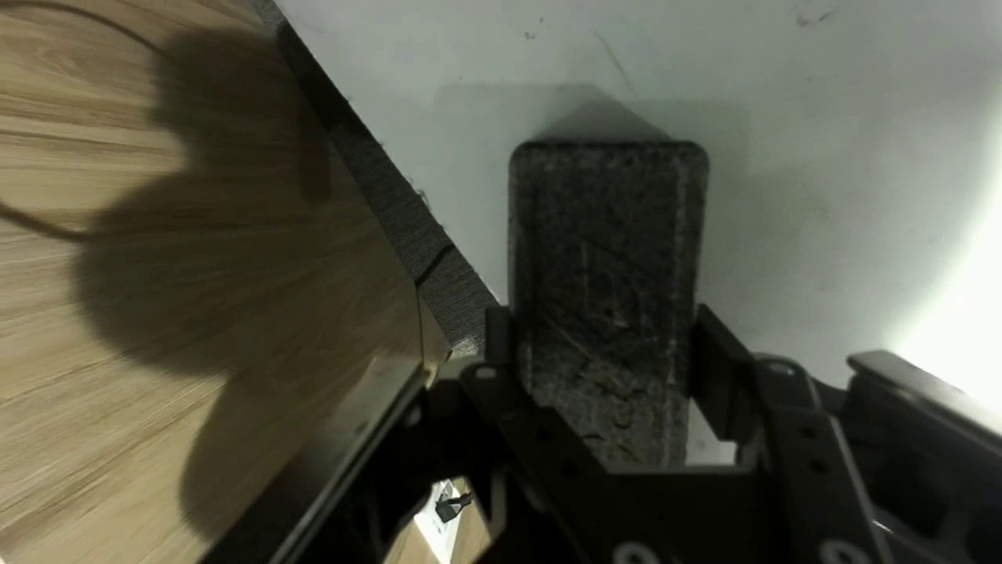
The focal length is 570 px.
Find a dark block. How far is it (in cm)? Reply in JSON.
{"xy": [607, 265], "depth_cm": 14.8}
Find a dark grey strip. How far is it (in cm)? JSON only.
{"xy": [367, 187], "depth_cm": 99.0}
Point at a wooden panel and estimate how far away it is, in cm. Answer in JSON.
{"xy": [70, 376], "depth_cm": 34.1}
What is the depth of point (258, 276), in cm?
57.7
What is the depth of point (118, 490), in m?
0.33
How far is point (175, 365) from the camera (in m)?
0.42
